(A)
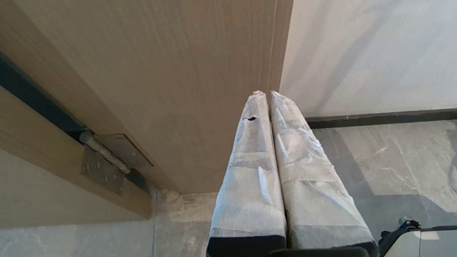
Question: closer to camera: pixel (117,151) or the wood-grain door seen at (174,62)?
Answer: wood-grain door seen at (174,62)

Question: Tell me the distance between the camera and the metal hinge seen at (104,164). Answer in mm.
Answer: 510

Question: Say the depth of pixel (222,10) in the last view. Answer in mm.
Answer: 231

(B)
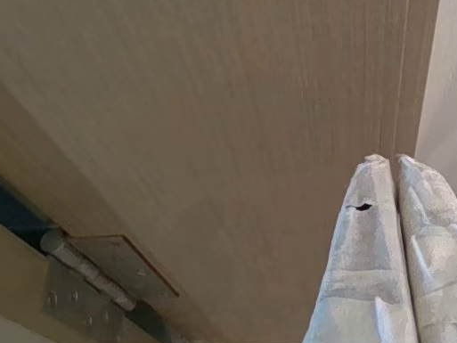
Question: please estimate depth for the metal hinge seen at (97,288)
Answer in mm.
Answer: 545

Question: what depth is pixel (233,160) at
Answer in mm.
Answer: 348

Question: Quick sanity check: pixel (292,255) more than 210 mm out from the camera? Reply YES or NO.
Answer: YES

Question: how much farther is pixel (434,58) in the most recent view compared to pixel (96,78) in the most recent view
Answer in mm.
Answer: 193

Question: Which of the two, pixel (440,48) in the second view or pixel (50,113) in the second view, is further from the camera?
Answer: pixel (440,48) in the second view

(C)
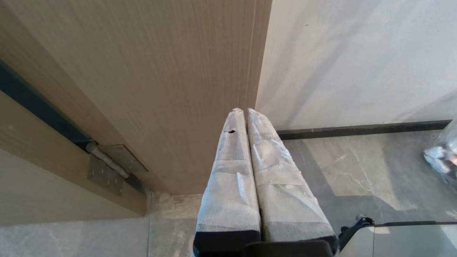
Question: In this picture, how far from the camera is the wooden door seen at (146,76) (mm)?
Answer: 277

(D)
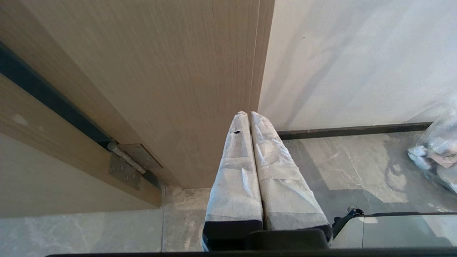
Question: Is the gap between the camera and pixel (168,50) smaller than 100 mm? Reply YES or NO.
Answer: NO

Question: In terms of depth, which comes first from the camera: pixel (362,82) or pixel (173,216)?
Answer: pixel (362,82)

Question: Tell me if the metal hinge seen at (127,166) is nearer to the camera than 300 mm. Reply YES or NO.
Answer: NO

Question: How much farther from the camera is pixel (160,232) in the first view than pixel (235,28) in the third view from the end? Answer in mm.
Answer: 461

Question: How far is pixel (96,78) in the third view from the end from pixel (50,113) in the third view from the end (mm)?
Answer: 45

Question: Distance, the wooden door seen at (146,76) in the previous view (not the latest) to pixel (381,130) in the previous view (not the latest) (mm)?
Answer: 779

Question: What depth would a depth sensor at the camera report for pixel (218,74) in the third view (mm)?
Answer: 280

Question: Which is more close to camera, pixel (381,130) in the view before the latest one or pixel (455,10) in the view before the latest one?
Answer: pixel (455,10) in the view before the latest one

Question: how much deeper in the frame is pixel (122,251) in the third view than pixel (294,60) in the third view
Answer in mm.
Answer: 166

